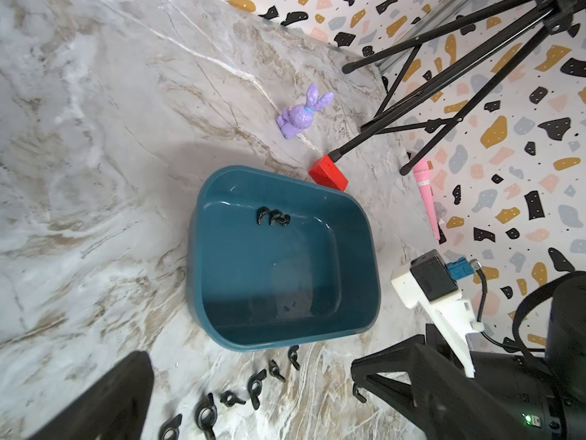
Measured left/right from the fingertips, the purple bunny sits 20 millimeters right.
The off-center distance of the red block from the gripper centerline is 69 millimeters right.
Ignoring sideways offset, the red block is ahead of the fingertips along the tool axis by 323 millimeters.
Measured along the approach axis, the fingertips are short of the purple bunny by 329 millimeters.
